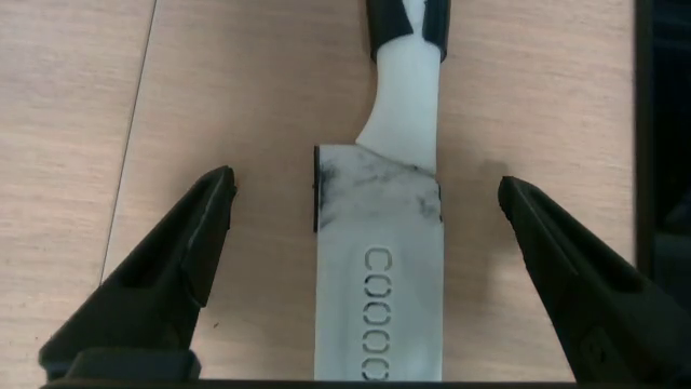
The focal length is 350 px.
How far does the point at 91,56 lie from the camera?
150mm

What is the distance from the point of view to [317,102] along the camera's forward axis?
15.4 centimetres

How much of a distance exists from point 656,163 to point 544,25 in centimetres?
8.0

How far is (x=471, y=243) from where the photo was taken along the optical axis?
14.9 centimetres

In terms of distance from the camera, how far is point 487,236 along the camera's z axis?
0.492 feet

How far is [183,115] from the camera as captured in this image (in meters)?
0.149

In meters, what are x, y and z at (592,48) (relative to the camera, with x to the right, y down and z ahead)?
(0.117, -0.069, 0.166)

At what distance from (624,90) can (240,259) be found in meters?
0.188

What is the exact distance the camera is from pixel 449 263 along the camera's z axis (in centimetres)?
14.7

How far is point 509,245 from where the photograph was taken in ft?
0.492

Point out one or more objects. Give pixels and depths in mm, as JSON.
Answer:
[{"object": "worktop", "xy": [86, 130], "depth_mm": 145}, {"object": "knife", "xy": [378, 270], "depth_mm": 129}]

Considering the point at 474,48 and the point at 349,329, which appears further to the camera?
the point at 474,48

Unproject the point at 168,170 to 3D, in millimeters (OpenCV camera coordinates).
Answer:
(-72, -10, 145)

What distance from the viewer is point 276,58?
0.511ft

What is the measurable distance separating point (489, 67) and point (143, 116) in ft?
0.503

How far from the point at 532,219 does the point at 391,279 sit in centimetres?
5.1
